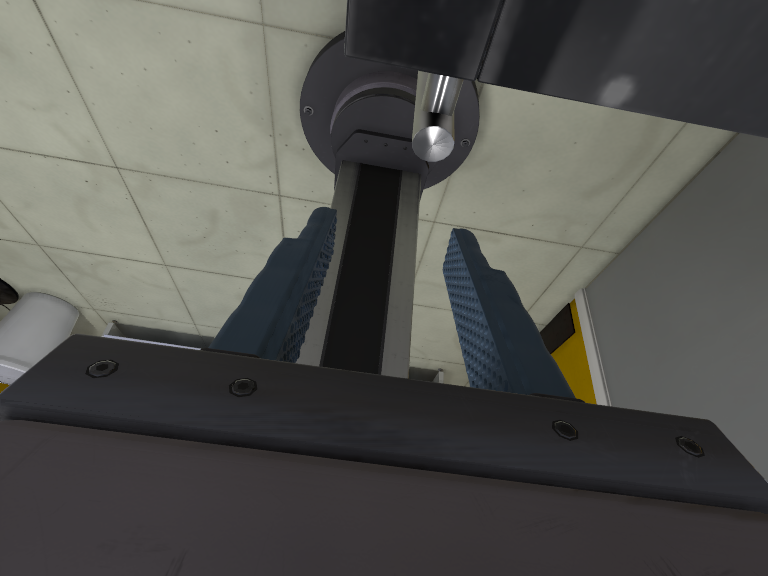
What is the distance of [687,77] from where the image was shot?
0.14 m

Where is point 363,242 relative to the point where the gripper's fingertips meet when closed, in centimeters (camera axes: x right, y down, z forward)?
(-5.0, -7.9, 71.4)

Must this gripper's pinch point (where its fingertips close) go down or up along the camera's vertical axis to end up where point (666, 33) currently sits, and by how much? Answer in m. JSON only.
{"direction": "up", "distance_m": 0.059}

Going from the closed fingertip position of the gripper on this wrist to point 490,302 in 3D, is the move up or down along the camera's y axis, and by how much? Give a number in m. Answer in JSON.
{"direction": "down", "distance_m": 0.029}

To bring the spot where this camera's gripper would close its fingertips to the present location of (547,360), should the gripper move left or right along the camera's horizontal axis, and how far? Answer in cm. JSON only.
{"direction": "right", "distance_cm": 4.1}

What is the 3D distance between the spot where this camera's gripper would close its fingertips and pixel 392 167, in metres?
0.91

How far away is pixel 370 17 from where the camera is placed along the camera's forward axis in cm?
13.7

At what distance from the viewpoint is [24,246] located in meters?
1.80

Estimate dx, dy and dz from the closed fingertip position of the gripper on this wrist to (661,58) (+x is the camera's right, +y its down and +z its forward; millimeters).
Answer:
(91, -54, -68)

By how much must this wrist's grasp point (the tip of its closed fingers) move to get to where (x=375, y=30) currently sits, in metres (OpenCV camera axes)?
(-0.007, -0.065, -0.066)

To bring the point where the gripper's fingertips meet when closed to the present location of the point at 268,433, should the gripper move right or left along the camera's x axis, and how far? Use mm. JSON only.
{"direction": "left", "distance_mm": 22}

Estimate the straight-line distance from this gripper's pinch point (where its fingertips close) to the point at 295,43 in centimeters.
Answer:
99.2

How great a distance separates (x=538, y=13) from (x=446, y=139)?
7.8 cm

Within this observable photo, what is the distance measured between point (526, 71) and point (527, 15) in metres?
0.02

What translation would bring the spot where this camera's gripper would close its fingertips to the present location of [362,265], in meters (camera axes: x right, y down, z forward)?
(-0.050, -0.025, 0.677)

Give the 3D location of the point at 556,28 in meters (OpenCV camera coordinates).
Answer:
(0.057, -0.086, 0.135)

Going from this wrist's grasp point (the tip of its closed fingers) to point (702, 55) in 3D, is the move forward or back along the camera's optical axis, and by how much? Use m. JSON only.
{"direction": "back", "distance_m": 0.070}

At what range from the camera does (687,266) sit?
3.803 feet

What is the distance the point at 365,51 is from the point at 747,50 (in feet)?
0.42

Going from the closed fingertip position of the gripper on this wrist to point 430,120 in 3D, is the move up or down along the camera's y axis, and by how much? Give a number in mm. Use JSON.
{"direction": "up", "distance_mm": 60}
